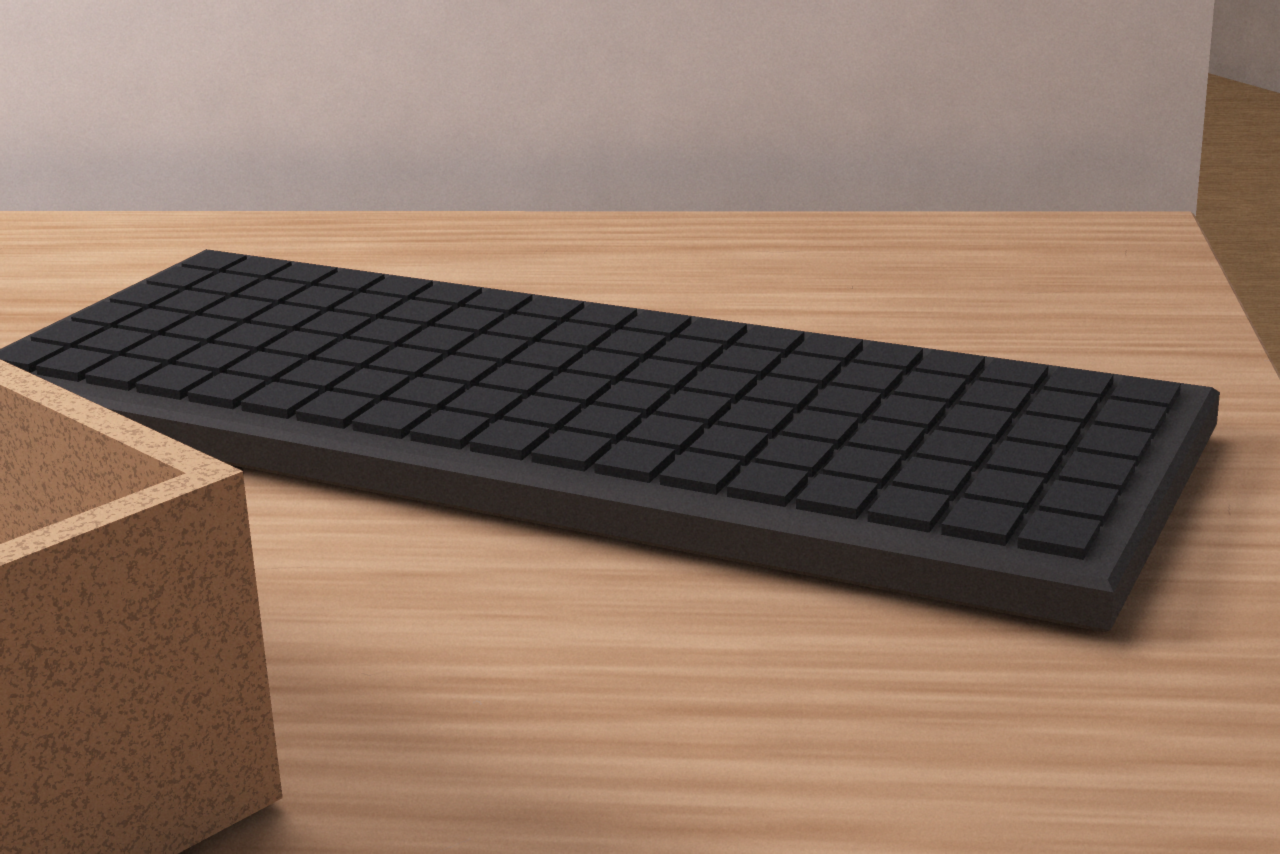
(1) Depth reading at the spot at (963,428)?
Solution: 53.0 cm
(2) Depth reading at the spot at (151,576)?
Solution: 36.9 cm
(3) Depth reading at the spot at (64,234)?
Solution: 77.9 cm
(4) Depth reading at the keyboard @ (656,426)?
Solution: 53.7 cm
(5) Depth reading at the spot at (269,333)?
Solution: 61.3 cm
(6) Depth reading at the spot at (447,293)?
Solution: 64.2 cm
